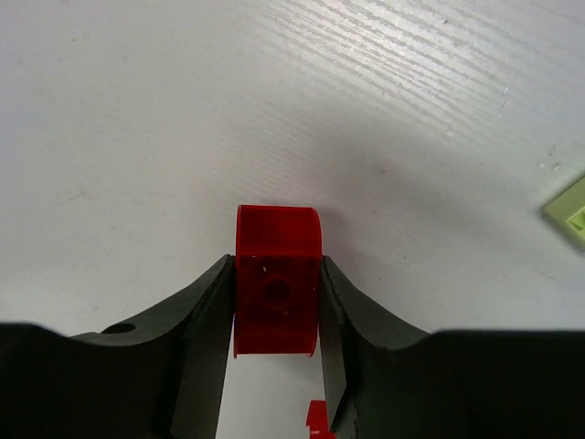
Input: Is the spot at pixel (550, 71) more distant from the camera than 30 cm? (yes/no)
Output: No
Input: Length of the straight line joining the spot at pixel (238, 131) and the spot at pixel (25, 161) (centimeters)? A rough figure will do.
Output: Close to 14 cm.
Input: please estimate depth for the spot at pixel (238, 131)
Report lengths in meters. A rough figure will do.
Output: Around 0.18 m.
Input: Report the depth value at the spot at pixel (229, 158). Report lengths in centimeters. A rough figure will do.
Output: 19 cm from the camera.
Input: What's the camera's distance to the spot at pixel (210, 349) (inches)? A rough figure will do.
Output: It's roughly 4 in from the lens.
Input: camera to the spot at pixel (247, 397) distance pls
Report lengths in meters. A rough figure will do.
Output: That's 0.23 m.
